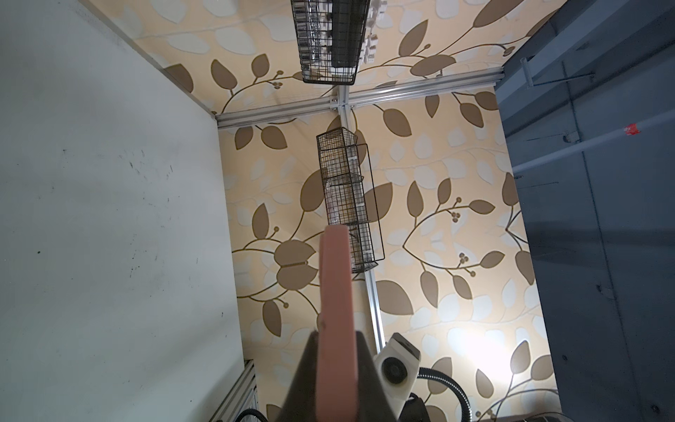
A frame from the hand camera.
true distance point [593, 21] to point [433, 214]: 237.4 centimetres
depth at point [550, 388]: 73.1 centimetres
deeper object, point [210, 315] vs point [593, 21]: point [593, 21]
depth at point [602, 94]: 222.9 centimetres
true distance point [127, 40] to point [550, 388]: 137.2 centimetres
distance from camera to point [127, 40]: 44.8 centimetres
